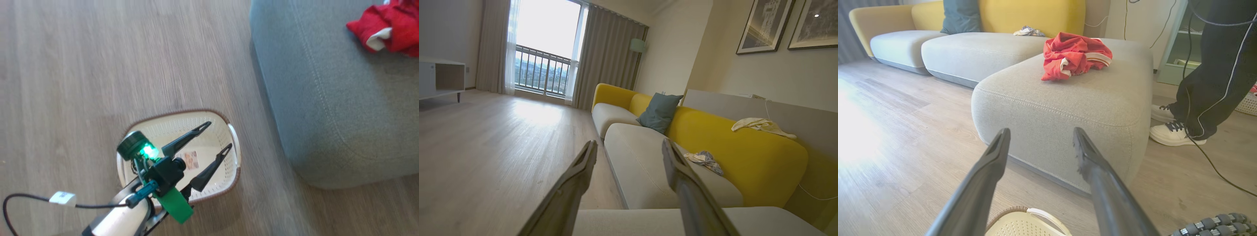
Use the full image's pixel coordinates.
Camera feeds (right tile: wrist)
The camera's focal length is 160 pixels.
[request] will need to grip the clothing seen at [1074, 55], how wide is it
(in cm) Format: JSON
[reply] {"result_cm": 11.8}
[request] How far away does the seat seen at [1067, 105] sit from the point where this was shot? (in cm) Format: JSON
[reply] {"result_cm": 41.1}
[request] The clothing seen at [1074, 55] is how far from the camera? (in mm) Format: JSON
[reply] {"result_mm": 449}
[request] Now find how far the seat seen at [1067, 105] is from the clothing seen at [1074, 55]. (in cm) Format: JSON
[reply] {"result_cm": 14.7}
